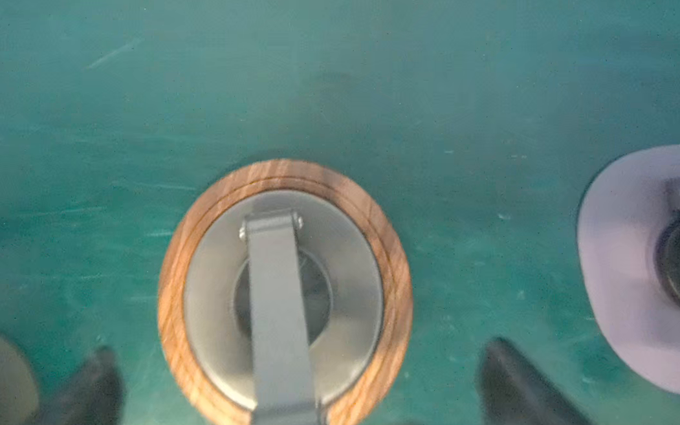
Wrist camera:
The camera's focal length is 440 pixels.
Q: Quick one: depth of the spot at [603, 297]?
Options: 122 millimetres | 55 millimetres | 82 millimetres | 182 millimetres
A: 182 millimetres
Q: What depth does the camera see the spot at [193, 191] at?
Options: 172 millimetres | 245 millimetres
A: 172 millimetres
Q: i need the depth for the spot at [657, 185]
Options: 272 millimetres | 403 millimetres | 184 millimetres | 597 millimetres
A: 184 millimetres
